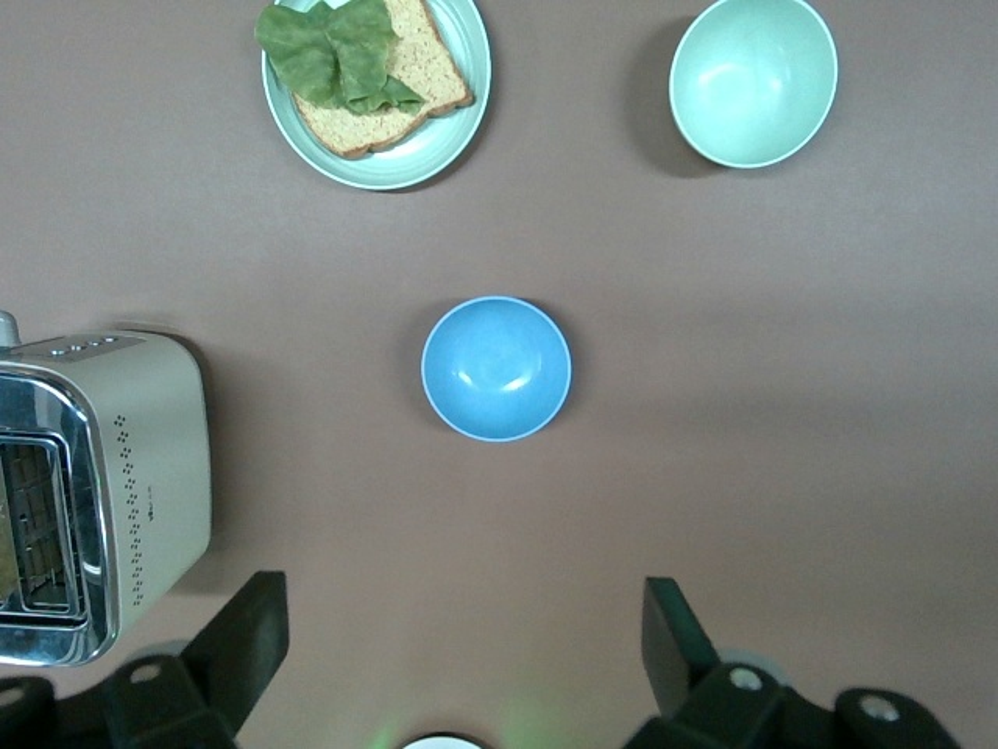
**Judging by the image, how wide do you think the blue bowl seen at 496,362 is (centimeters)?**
It's about 13.8 cm across.

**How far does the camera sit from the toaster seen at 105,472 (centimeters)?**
The camera is 45.1 cm from the toaster seen at 105,472.

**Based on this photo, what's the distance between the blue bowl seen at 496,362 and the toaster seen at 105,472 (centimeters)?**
The distance is about 33.6 cm.

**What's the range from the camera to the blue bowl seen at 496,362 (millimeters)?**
About 590 mm from the camera.

